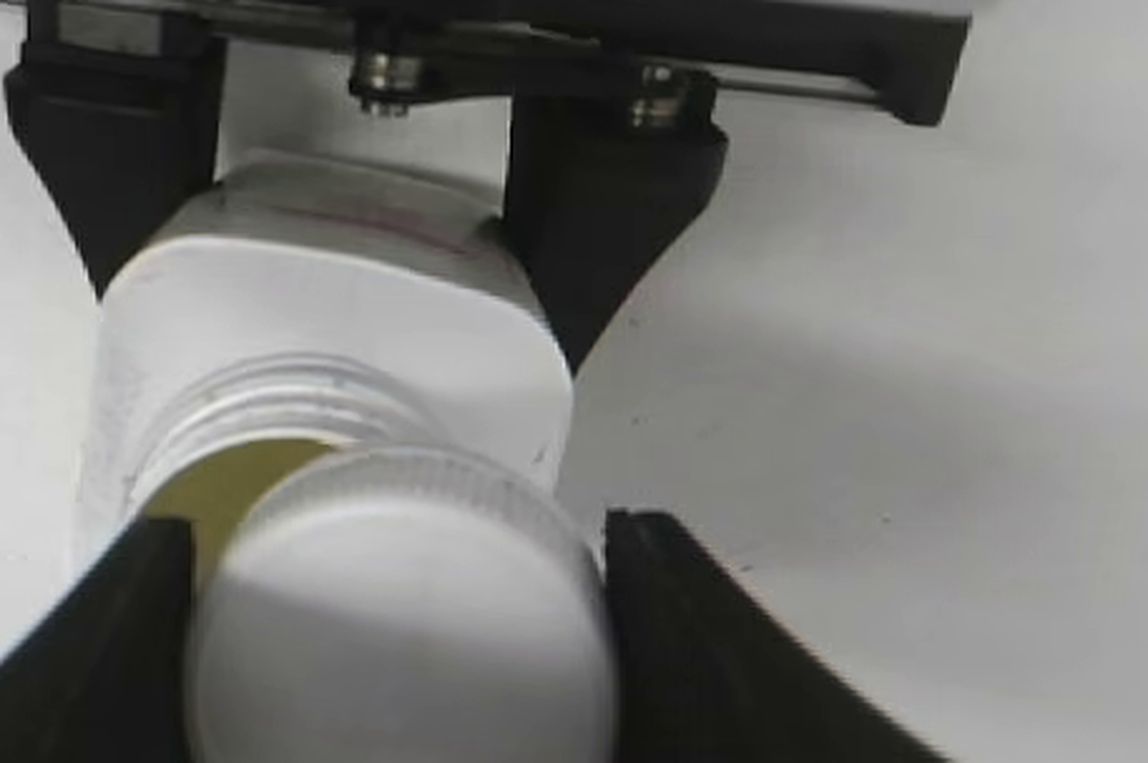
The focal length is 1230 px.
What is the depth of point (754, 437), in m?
0.25
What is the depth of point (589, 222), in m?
0.17
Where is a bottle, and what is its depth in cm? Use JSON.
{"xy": [335, 377], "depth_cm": 13.6}
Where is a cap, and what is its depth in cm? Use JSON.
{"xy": [400, 671], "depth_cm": 10.8}
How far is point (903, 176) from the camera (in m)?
0.24
